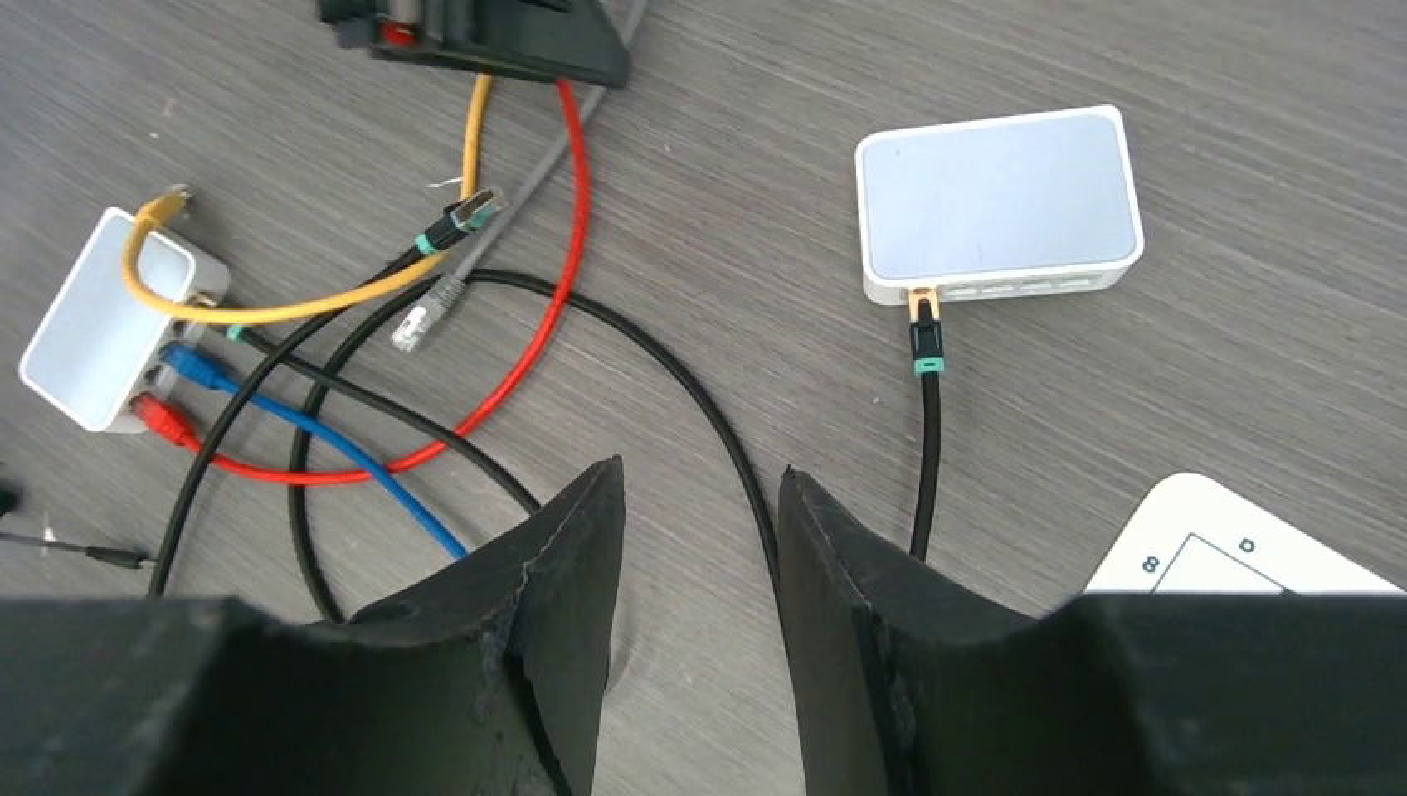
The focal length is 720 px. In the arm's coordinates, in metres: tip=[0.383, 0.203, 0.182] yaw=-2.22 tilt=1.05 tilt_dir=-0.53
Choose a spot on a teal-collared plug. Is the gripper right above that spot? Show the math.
Teal-collared plug: pixel (473, 211)
Spot straight below the gripper: (775, 499)
Error right in the picture ≈ -0.129 m
Error up in the picture ≈ 0.125 m
Picture right, in the arm's axes = (cos(yaw), sin(yaw)) = (cos(-2.22), sin(-2.22)) = (-0.605, -0.797)
Picture up, in the arm's axes = (-sin(yaw), cos(yaw)) = (0.797, -0.605)
Move = error right × picture right + error up × picture up = -0.129 × (-0.605, -0.797) + 0.125 × (0.797, -0.605) = (0.178, 0.027) m
Target = tip + move = (0.383, 0.203) + (0.178, 0.027) = (0.561, 0.230) m
Length of the move = √(0.178² + 0.027²) = 0.180 m
Lined up (within 0.02 m)? 0.180 ≥ 0.02, so no
